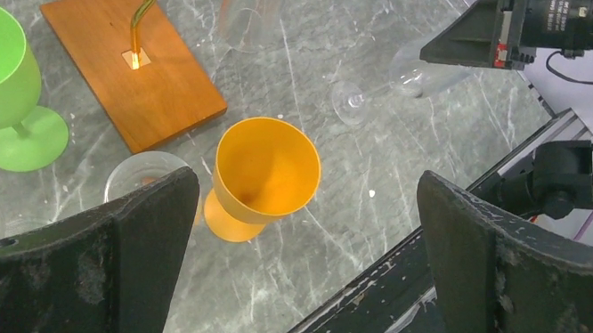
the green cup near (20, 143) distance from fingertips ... 384 millimetres
